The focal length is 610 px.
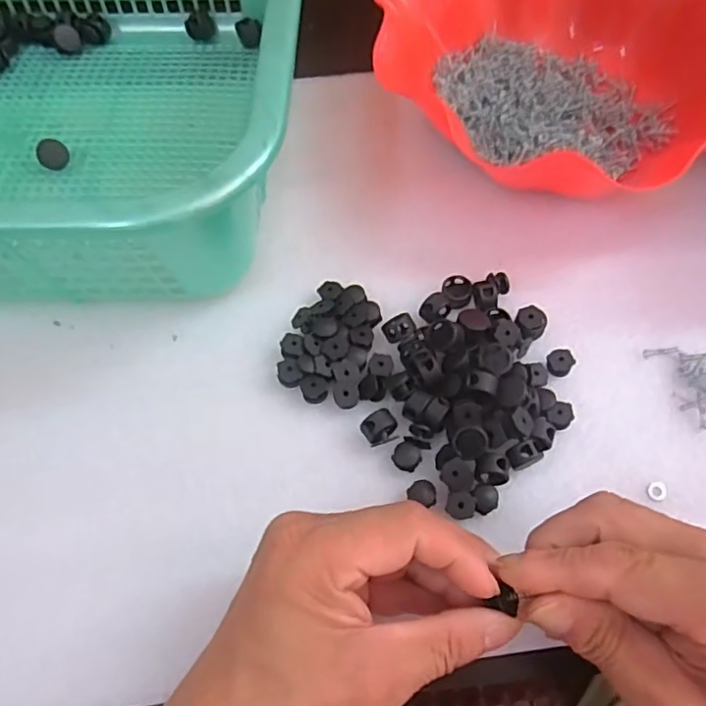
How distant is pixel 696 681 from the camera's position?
7.37 inches

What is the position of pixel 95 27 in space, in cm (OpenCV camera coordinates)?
(-17.3, -22.1, 45.0)

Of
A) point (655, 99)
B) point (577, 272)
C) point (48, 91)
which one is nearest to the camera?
point (577, 272)

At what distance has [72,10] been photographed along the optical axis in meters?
0.460

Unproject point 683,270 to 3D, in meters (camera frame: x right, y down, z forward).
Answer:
(0.191, -0.047, 0.339)

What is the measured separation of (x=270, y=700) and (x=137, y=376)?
0.191m

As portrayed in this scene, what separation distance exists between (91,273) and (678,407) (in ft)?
0.997

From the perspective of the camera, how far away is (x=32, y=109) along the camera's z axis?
42.9cm

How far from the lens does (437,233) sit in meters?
0.366

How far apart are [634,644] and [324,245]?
0.860 feet

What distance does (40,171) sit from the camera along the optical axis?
1.303 feet

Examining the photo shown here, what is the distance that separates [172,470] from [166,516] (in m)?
0.023

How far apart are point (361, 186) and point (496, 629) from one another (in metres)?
0.273

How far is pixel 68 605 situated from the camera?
0.277 meters

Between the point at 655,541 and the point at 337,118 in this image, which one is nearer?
the point at 655,541

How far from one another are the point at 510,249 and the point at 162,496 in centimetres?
23.0

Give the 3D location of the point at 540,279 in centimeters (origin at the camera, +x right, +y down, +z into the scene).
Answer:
(10.8, -4.2, 34.2)

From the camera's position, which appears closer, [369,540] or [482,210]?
[369,540]

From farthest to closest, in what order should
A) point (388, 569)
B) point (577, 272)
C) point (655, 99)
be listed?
point (655, 99) → point (577, 272) → point (388, 569)

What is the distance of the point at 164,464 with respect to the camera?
0.307 m

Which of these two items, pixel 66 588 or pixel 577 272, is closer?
pixel 66 588

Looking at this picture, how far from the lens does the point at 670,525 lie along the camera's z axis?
211 mm

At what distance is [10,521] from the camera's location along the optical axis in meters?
0.292
